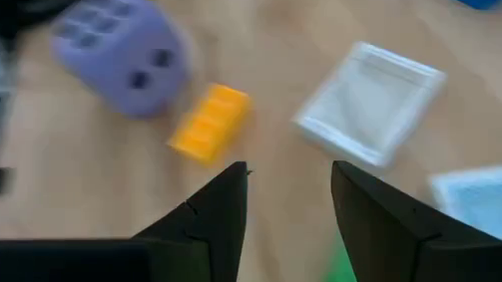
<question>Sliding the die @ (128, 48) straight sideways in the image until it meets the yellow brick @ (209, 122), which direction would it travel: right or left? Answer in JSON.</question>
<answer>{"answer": "right"}</answer>
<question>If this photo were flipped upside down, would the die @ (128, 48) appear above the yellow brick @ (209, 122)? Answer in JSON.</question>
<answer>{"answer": "no"}</answer>
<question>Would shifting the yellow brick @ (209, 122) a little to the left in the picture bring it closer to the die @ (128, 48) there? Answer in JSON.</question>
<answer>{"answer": "yes"}</answer>
